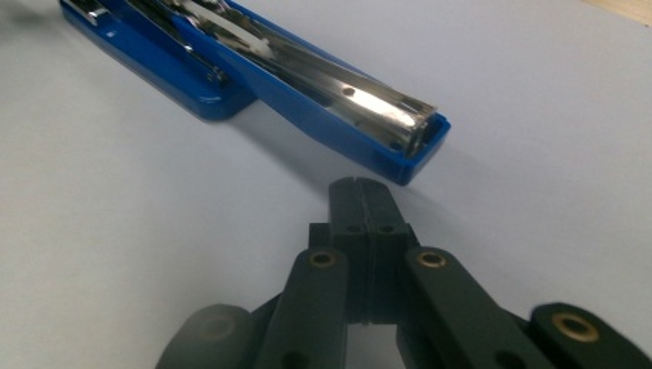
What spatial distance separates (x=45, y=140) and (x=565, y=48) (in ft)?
0.852

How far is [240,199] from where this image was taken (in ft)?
0.409

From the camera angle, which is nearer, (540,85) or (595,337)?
(595,337)

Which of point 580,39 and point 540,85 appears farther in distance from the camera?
point 580,39

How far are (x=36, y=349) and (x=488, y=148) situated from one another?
172mm

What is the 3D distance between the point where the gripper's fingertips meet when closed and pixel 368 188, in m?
0.015

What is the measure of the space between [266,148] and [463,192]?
8.1cm

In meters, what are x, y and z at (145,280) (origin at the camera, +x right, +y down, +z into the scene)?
(-0.058, 0.031, 0.107)

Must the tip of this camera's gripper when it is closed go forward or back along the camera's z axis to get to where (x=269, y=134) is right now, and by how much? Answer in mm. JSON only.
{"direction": "forward", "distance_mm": 30}

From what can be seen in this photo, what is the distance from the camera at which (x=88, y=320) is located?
0.328 feet

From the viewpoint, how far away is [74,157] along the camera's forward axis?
0.433 ft

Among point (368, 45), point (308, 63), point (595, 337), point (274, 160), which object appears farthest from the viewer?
point (368, 45)

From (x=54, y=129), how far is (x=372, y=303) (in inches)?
5.85

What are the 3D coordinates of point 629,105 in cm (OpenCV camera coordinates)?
(14.8, -3.8, 16.1)

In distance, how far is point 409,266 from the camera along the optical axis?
0.066 meters

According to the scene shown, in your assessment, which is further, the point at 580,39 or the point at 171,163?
the point at 580,39

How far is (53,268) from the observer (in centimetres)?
10.8

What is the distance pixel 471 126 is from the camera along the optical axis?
0.491 ft

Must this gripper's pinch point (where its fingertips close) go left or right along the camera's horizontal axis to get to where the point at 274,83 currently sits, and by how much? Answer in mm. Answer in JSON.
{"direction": "left", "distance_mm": 26}

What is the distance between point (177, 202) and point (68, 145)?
0.186ft

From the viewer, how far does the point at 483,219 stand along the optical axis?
0.124m

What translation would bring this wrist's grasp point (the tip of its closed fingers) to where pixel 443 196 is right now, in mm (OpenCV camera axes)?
(37, -2, 17)

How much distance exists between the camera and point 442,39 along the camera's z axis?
0.608ft

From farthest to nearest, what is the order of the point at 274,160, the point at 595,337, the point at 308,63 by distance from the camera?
the point at 274,160 → the point at 308,63 → the point at 595,337

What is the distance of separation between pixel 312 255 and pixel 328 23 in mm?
159

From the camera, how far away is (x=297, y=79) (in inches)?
4.41

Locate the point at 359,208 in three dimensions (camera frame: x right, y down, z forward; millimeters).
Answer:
(9, 6, 87)
